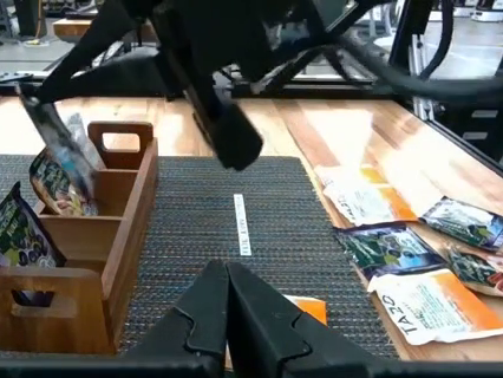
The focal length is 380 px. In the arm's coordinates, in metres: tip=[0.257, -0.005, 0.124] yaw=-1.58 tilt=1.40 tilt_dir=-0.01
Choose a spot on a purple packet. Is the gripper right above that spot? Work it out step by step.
Purple packet: at (13, 230)
Where the gripper would land: below the picture
Gap right in the picture ≈ -0.129 m
Gap up in the picture ≈ 0.123 m
Picture right, in the arm's axes = (cos(yaw), sin(yaw)) = (cos(-1.58), sin(-1.58)) = (-0.009, -1.000)
Picture up, in the arm's axes = (-sin(yaw), cos(yaw)) = (1.000, -0.009)
Move = gap right · picture right + gap up · picture up = -0.129 · (-0.009, -1.000) + 0.123 · (1.000, -0.009) = (0.124, 0.128) m
Goal = tip + move = (0.257, -0.005) + (0.124, 0.128) = (0.381, 0.123) m
Distance to move = √(0.124² + 0.128²) = 0.178 m
Lined up (within 0.02 m)? 0.178 ≥ 0.02, so no
